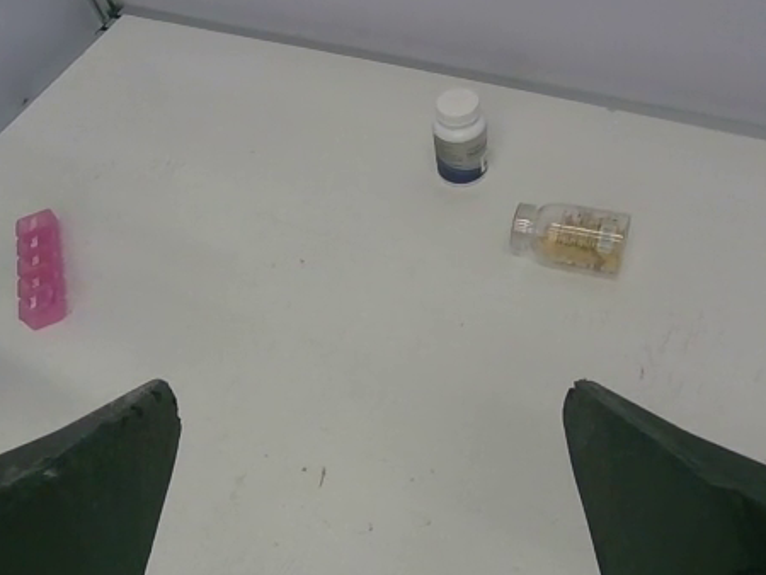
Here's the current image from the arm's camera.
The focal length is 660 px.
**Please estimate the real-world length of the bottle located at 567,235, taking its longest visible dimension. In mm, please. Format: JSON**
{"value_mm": 96}

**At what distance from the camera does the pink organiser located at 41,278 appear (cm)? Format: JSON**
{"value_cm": 65.5}

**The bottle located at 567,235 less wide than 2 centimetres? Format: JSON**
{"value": false}

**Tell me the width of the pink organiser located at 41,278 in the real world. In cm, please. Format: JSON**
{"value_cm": 4.4}

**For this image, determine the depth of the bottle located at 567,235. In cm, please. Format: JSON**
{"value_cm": 56.2}

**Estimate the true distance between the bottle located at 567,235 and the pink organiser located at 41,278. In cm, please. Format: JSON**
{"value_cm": 50.5}

